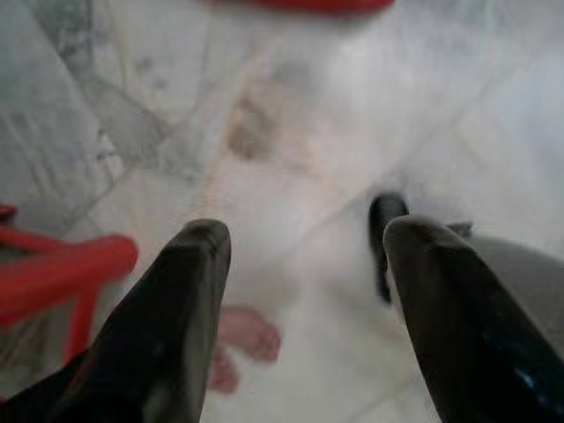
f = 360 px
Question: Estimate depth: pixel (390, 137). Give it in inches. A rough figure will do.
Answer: 24 inches or so.

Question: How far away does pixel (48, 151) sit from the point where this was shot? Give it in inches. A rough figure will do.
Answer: Depth: 28 inches.

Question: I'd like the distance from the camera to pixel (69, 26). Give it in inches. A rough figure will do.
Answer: Approximately 27 inches.

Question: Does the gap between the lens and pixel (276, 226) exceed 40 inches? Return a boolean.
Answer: False

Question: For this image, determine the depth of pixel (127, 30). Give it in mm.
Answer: Approximately 674 millimeters.

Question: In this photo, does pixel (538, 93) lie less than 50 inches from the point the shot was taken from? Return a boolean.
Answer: True

